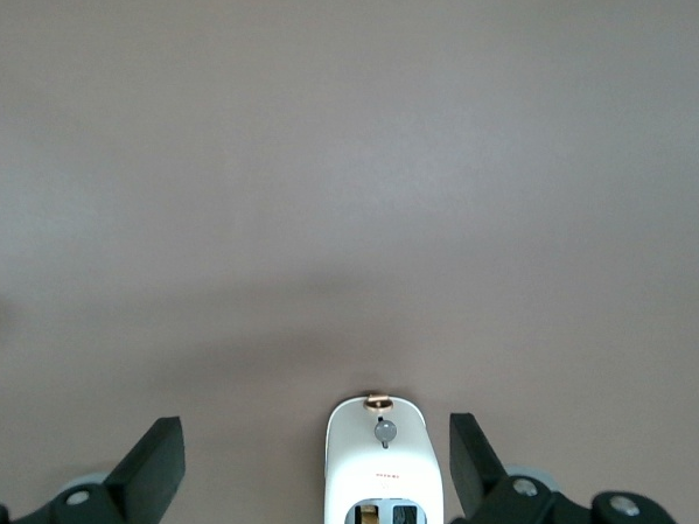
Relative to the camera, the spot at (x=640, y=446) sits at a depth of 642mm.
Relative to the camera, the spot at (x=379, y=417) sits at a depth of 554mm.
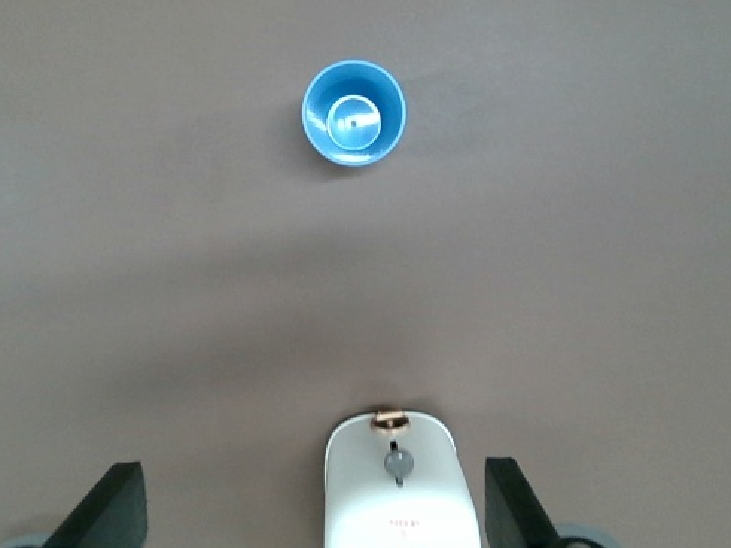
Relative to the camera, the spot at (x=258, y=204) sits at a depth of 570mm.
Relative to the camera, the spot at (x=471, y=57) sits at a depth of 553mm.
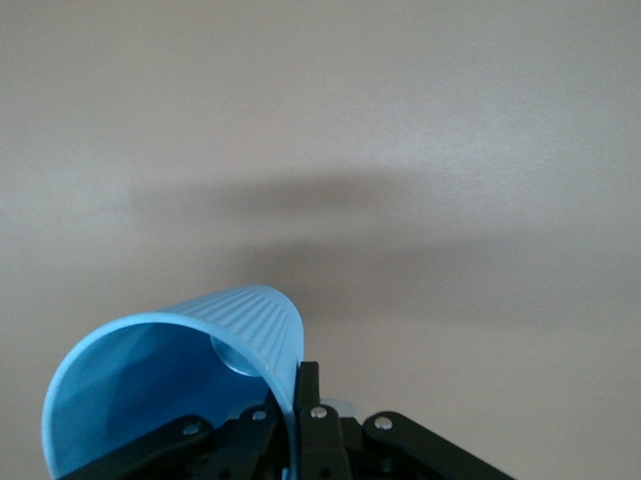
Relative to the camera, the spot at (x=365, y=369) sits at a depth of 329mm.
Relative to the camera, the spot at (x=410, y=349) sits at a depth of 323mm.
